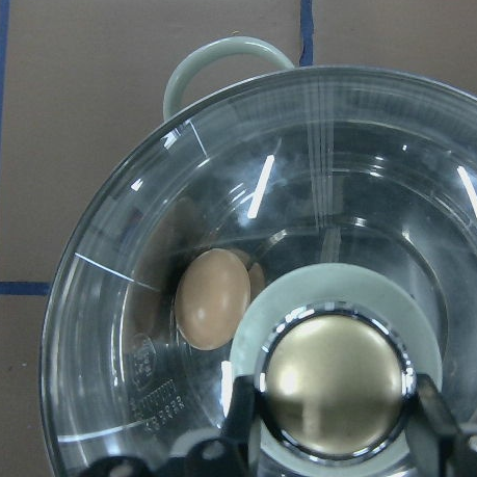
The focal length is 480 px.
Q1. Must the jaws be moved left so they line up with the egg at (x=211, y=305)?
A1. Yes

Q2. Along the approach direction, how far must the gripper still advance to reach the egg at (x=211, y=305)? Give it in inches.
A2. The gripper's remaining advance to be level with the egg at (x=211, y=305) is 4.3 in.

